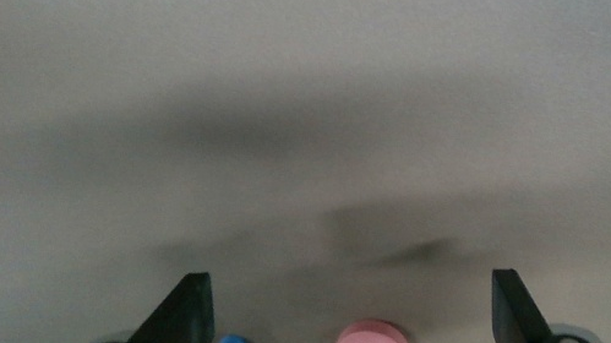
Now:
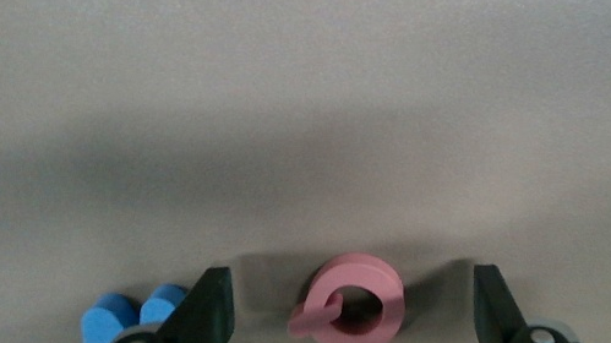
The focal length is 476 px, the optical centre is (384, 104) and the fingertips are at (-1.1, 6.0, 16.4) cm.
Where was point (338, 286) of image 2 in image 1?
out of view
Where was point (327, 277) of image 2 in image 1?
[349, 340]
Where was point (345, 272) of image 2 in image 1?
[363, 336]
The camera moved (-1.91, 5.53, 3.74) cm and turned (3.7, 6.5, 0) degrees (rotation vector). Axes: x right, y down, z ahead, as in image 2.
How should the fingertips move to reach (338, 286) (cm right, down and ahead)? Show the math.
Match in image 1: out of view, so can't triangulate
Depth ≈ 15.1 cm
Right of the camera = (x − centre x) × depth ÷ focal length = (338 − 384) × 15.1 ÷ 476 = -1.5 cm
Down from the camera = (y − centre y) × depth ÷ focal length = (286 − 104) × 15.1 ÷ 476 = 5.8 cm
Offset = (right, down, depth) − fingertips = (-1.5, 5.8, 15.1) − (-1.1, 6.0, 16.4) = (-0.4, -0.2, -1.3) cm
Would closing now pinch that exact spot? yes
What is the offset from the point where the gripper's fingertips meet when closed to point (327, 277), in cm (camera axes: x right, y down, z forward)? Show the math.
Match in image 1: (349, 340)
Lens distortion: small
Without the rotation = (349, 340) rotated by (-3.7, -6.5, 0) degrees = (292, 384)
Parallax in y = 384 − 277 = 107 px
Pixels from centre = 384 − 104 = 280 px
Depth = (focal length × move down − pixels from centre × move ahead) ÷ parallax = (476 × 5.53 − 280 × 3.74) ÷ 107 = (2632.28 − 1047.2) ÷ 107 = 1585.08 ÷ 107 = 14.8 cm
Right of the camera = (x − centre x) × depth ÷ focal length = (327 − 384) × 14.8 ÷ 476 = -1.8 cm
Down from the camera = (y − centre y) × depth ÷ focal length = (277 − 104) × 14.8 ÷ 476 = 5.4 cm
Offset = (right, down, depth) − fingertips = (-1.8, 5.4, 14.8) − (-1.1, 6.0, 16.4) = (-0.7, -0.6, -1.6) cm
Would closing now pinch that exact spot? yes
